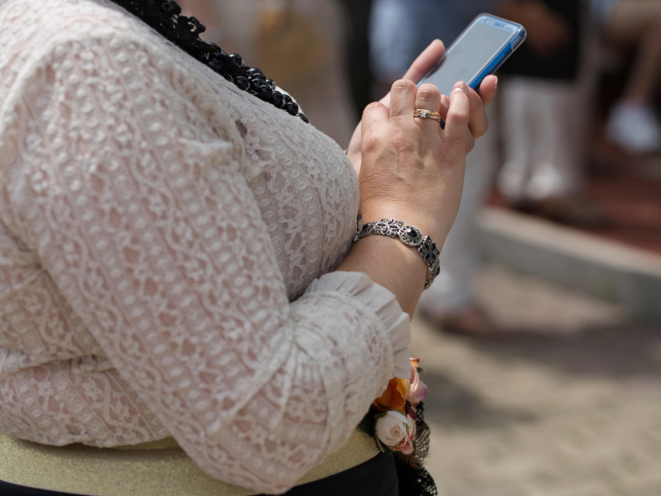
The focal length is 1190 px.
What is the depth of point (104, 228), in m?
0.816
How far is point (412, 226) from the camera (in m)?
0.964
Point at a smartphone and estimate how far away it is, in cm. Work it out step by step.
Pixel: (476, 53)
Endpoints: (418, 85), (516, 23)
Apparent span = sqrt((516 - 418)^2 + (85 - 23)^2) = 116 px
True span ≈ 11.2 cm
Depth = focal length * true span / apparent span = 1190 * 11.2 / 116 = 114.9 cm
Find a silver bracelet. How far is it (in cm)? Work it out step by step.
Pixel: (408, 240)
Endpoints: (367, 222), (439, 268)
Apparent span = sqrt((439 - 367)^2 + (268 - 222)^2) = 85 px
True span ≈ 6.9 cm
Depth = focal length * true span / apparent span = 1190 * 6.9 / 85 = 96.6 cm
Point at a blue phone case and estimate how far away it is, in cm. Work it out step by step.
Pixel: (492, 57)
Endpoints: (418, 83), (522, 26)
Apparent span = sqrt((522 - 418)^2 + (83 - 26)^2) = 119 px
True span ≈ 11.3 cm
Depth = focal length * true span / apparent span = 1190 * 11.3 / 119 = 113.0 cm
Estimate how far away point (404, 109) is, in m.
1.019
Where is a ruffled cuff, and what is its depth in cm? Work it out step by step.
Pixel: (378, 307)
Endpoints: (336, 271), (410, 377)
Apparent span = sqrt((410 - 336)^2 + (377 - 271)^2) = 129 px
True span ≈ 9.9 cm
Depth = focal length * true span / apparent span = 1190 * 9.9 / 129 = 91.3 cm
